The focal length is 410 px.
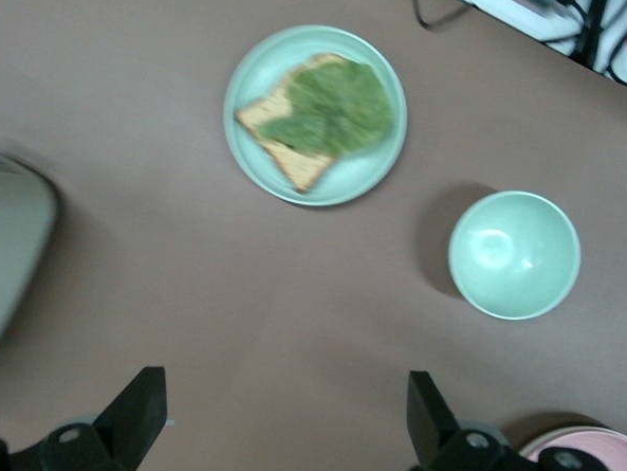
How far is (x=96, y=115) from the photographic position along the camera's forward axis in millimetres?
483

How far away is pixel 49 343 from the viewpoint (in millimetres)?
493

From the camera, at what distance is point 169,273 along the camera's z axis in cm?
48.8

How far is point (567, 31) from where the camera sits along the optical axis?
0.474 meters

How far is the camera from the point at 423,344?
484 mm

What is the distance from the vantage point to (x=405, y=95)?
475 mm

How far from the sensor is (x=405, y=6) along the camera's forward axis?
1.550 feet

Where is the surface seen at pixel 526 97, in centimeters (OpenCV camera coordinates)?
(24.7, -15.9, 47.3)

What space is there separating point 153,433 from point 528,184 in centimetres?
47.1

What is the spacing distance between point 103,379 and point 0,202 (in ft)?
0.768

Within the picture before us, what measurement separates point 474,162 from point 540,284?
15.5cm

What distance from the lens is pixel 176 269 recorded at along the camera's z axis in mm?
487

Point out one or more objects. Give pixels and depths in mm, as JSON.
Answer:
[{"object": "pink plate", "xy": [601, 445], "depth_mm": 463}, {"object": "leaf", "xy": [315, 115], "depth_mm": 442}, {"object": "green bowl", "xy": [513, 254], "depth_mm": 466}]

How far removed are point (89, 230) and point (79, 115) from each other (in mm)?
136

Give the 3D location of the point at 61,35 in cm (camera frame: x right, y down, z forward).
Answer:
(-29.7, -23.6, 48.0)
